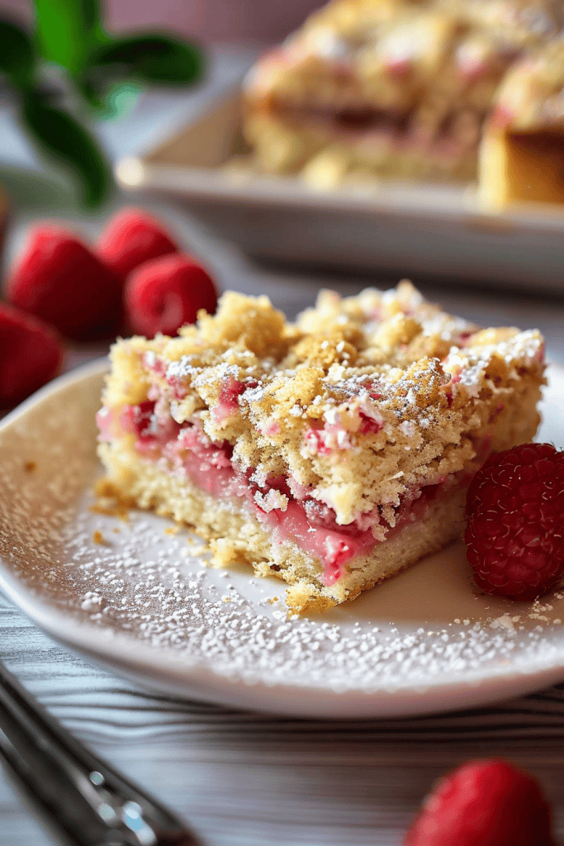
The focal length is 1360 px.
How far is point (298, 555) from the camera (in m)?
0.228
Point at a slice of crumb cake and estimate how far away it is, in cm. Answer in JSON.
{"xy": [318, 430], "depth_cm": 21.8}
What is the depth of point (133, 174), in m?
0.330
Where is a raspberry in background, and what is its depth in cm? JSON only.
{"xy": [168, 295], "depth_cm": 29.3}
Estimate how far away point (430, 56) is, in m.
0.352
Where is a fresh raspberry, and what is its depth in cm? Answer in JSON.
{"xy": [66, 285], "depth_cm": 30.4}
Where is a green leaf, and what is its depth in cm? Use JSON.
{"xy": [68, 145], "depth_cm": 35.8}
